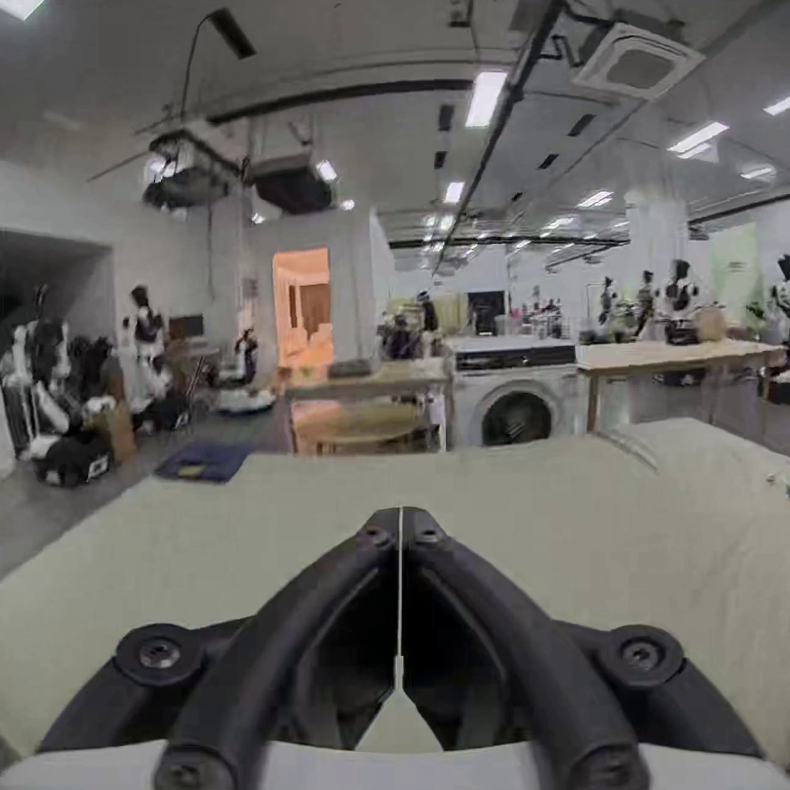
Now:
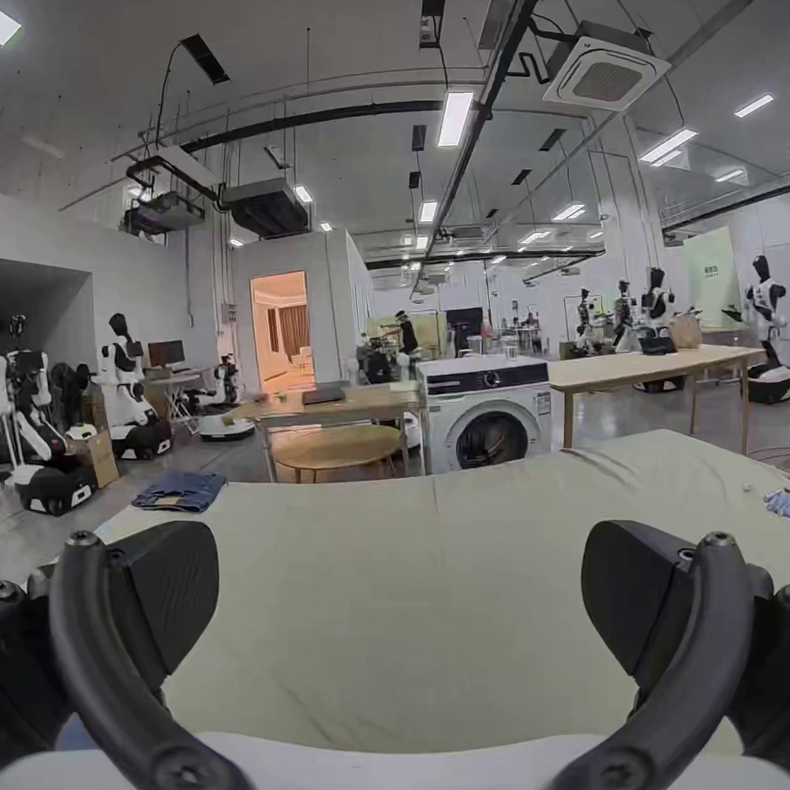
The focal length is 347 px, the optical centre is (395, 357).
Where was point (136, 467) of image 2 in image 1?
[152, 441]
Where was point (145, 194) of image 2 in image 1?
[168, 168]
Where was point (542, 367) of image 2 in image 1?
[569, 350]
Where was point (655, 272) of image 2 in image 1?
[680, 264]
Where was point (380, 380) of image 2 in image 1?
[403, 357]
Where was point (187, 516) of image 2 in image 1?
[212, 485]
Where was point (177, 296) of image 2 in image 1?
[198, 270]
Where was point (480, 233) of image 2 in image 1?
[504, 216]
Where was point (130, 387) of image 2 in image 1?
[150, 360]
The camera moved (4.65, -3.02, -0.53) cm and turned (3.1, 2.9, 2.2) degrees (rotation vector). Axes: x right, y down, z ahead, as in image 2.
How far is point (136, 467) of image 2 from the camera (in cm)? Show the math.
In image 1: (152, 441)
Lens distortion: too large to triangulate
Estimated depth: about 264.3 cm
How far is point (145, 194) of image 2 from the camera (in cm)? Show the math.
In image 1: (168, 168)
Lens distortion: too large to triangulate
Estimated depth: about 419.2 cm
